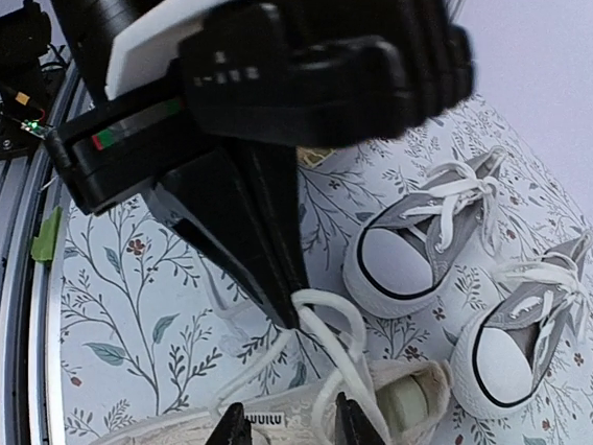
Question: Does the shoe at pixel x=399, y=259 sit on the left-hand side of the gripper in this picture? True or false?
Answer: false

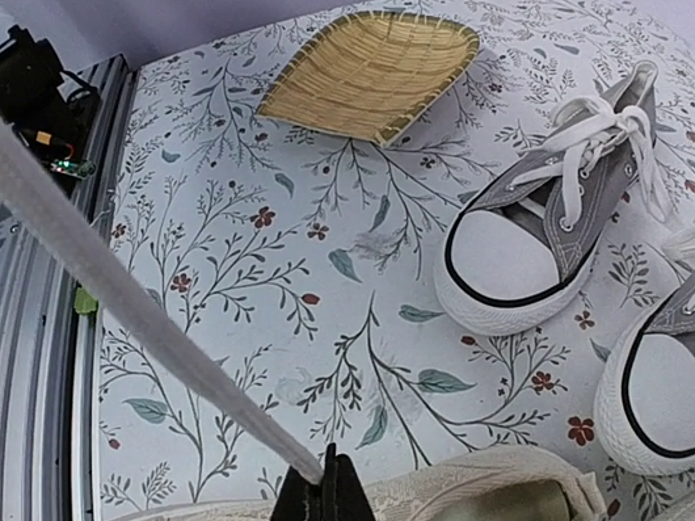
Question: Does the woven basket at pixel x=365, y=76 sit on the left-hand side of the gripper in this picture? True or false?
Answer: false

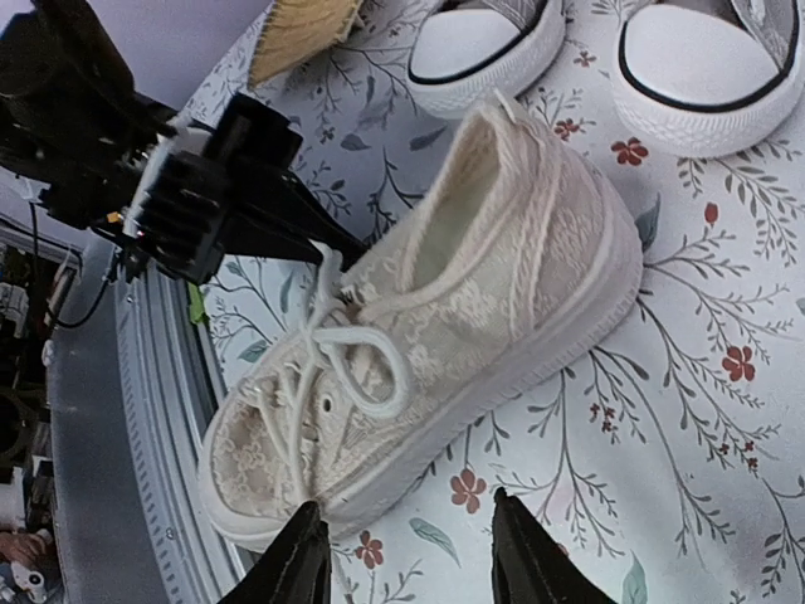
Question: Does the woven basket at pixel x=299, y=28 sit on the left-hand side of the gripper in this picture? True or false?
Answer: true

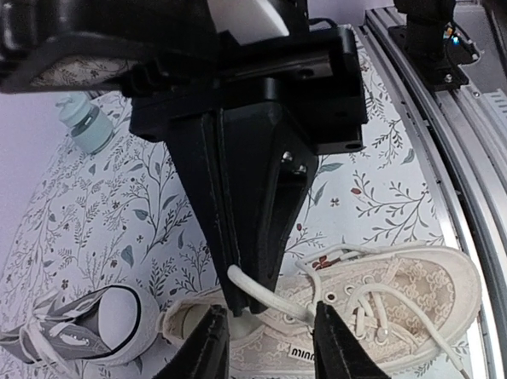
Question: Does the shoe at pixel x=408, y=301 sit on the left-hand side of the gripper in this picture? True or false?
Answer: false

